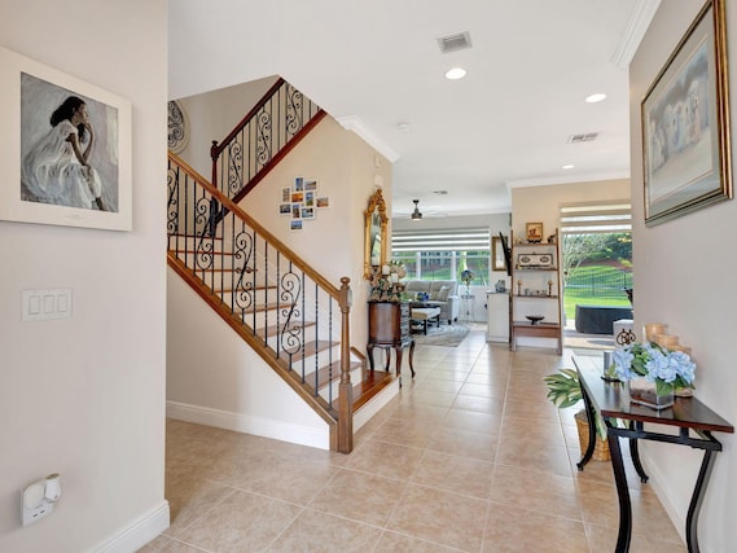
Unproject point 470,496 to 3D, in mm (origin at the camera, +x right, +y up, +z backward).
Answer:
(574, -1242, -2196)

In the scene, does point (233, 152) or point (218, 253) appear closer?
point (218, 253)

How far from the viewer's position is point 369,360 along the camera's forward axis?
423 centimetres

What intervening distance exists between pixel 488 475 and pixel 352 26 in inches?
114

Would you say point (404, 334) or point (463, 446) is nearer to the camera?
point (463, 446)

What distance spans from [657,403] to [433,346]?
525 cm

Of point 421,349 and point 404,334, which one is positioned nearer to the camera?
point 404,334

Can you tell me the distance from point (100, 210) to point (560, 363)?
569 cm

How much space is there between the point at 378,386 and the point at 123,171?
9.10 ft

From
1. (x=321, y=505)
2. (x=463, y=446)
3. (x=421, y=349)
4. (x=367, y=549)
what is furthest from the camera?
(x=421, y=349)

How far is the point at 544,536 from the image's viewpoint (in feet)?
6.14

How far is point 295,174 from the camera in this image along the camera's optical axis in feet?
13.7

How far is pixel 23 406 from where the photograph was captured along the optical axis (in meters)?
1.31

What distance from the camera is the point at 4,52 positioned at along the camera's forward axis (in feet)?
4.03

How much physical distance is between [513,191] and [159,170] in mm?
5920

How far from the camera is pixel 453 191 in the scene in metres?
7.41

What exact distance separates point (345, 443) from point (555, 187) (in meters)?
5.44

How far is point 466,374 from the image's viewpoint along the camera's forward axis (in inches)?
191

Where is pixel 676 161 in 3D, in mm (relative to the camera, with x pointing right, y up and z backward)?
(1392, 522, -1794)

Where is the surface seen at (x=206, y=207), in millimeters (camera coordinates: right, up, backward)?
(-2174, 919, -5098)

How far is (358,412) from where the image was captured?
3.12m

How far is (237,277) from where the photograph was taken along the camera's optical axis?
4.14 meters

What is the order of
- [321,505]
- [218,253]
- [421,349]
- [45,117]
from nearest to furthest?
[45,117], [321,505], [218,253], [421,349]
